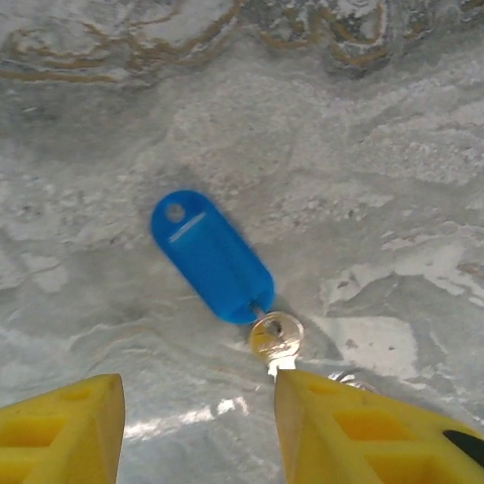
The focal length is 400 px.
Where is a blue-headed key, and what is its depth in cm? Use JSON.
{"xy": [193, 234], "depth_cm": 12.5}
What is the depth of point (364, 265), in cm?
12.5
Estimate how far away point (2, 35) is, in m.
0.125
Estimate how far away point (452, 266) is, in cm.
12.4
